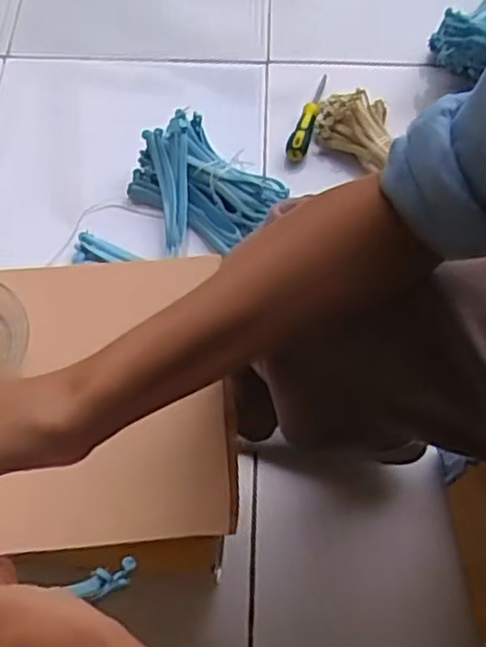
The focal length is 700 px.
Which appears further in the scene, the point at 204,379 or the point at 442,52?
the point at 442,52

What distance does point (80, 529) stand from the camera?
0.529 meters

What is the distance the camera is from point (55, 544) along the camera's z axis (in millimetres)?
529

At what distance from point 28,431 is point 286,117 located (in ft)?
2.745

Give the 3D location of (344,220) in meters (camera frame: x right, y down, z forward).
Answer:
(0.054, -0.056, 0.376)

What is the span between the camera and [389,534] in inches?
29.33

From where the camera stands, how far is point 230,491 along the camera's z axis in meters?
0.541

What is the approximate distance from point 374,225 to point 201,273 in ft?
0.814

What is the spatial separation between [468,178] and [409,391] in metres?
0.173

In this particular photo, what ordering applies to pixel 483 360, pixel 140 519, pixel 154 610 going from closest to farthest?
pixel 483 360
pixel 140 519
pixel 154 610

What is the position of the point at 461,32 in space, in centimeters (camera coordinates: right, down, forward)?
(27.8, -37.1, 88.0)

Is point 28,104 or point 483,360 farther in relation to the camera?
point 28,104

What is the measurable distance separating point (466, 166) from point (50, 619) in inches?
10.89

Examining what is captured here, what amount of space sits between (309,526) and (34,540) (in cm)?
33.3

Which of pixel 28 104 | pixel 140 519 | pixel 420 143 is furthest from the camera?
pixel 28 104

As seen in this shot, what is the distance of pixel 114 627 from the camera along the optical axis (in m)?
0.318

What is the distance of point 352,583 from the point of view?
2.425ft

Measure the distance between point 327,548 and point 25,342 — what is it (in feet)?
1.281

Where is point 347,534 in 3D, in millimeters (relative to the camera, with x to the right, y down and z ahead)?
(110, 221, 754)

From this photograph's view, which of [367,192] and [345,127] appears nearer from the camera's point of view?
[367,192]

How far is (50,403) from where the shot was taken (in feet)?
1.048

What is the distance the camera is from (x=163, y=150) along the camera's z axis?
874 mm

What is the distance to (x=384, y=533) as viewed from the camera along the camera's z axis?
0.747 m
